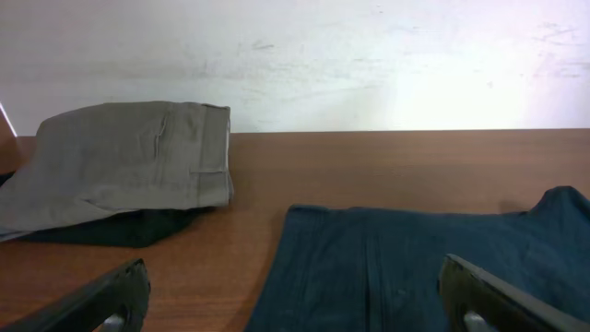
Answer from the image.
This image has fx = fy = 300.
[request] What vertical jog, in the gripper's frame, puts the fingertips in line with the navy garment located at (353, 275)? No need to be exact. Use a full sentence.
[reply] The gripper's vertical error to the navy garment located at (353, 275), expressed in its own frame, is 16 cm down.
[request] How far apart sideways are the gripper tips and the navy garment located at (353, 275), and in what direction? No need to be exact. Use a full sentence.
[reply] The left-right offset of the navy garment located at (353, 275) with respect to the end effector is 6 cm to the right.
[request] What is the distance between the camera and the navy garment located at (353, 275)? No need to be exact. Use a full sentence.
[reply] From where the picture was taken, the navy garment located at (353, 275) is about 31 cm away.
